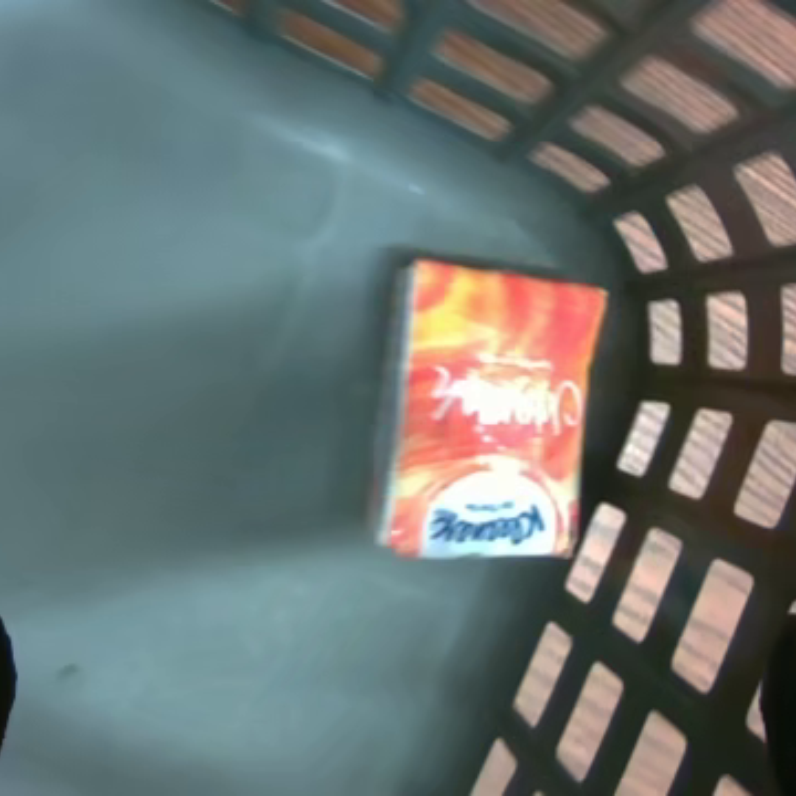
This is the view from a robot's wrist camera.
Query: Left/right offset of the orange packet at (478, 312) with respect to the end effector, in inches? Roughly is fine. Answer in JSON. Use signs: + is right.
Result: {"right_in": 1}
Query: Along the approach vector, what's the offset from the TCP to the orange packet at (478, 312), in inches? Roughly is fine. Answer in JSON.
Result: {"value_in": 4}
